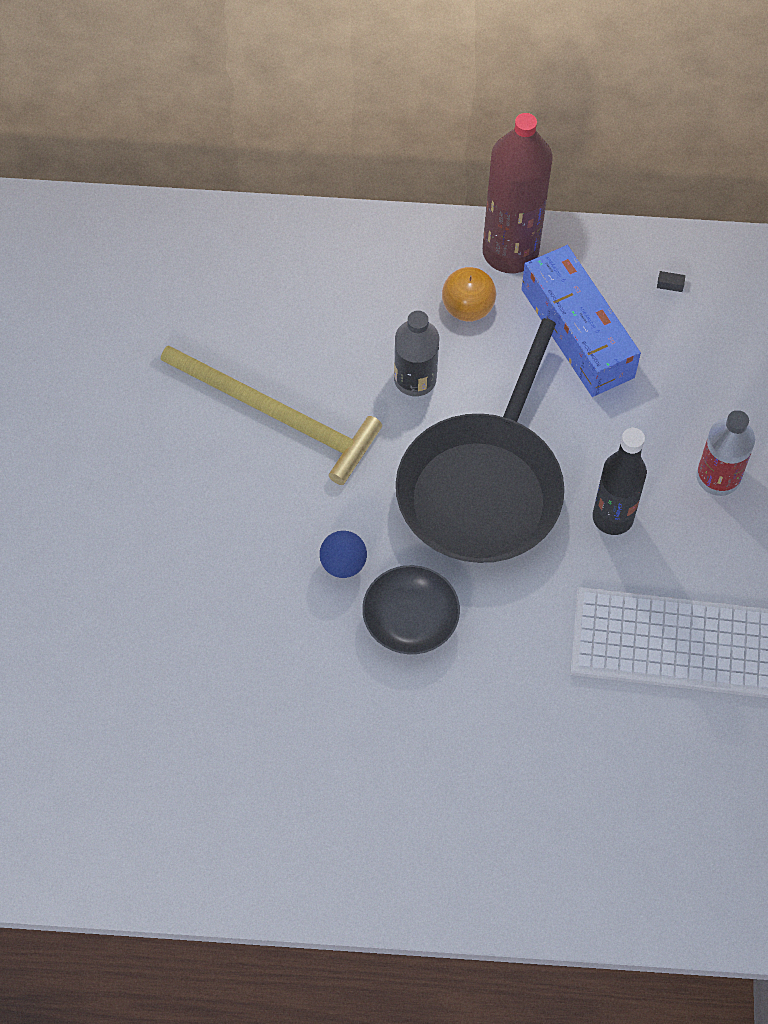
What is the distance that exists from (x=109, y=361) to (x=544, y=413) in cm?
65.1

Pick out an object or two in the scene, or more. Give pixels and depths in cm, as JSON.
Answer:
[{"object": "bottle", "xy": [621, 485], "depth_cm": 262.9}]

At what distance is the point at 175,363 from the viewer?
285.6 centimetres

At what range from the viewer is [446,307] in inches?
113.73

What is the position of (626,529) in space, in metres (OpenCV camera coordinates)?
(0.345, 0.025, 2.752)

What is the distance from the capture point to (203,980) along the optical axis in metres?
3.269

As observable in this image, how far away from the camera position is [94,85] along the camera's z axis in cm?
303.0

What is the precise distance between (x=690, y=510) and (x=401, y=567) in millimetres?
431

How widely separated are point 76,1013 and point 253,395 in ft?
3.743

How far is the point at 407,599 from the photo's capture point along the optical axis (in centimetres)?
270.3

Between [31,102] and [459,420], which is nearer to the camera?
[459,420]

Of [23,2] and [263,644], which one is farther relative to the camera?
[23,2]

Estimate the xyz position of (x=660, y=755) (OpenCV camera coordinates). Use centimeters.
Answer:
(37.3, 32.8, 260.6)

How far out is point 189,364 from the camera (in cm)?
285.0

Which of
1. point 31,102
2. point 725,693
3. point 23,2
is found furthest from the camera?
point 31,102

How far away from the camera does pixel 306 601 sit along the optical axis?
8.872 feet

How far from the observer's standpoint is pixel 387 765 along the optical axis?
259.5 cm

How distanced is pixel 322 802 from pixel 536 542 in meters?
0.471
